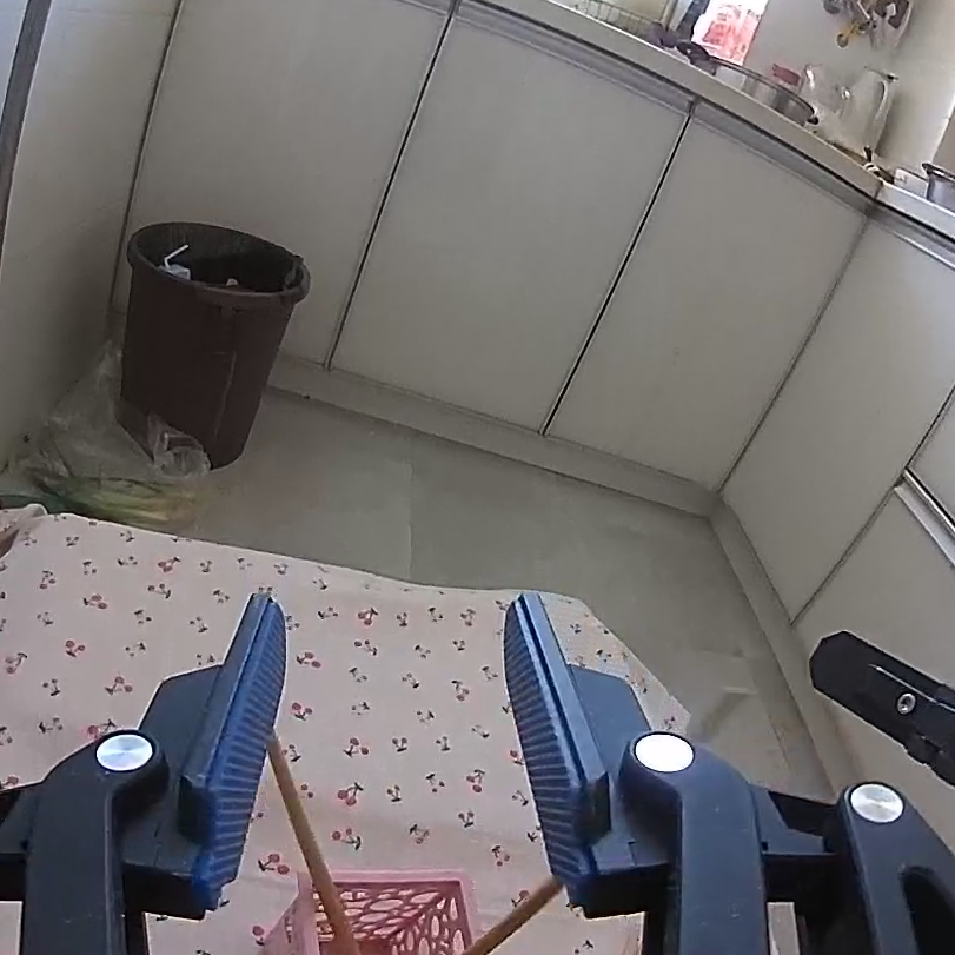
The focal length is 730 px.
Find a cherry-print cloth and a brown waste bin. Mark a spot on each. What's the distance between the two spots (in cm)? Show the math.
Cherry-print cloth: at (22, 634), depth ≈ 41.6 cm
Brown waste bin: at (212, 293), depth ≈ 86.8 cm
Difference in the image plane ≈ 30.7 cm
Depth difference = 86.8 − 41.6 = 45.2 cm
Straight-line distance = √(difference in the image plane² + depth difference²) = √(30.7² + 45.2²) = 54.6 cm
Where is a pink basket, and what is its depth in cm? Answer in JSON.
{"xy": [409, 915], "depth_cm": 29.6}
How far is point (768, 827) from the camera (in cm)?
6.8
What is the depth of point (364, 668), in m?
0.49
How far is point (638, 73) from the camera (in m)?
0.97
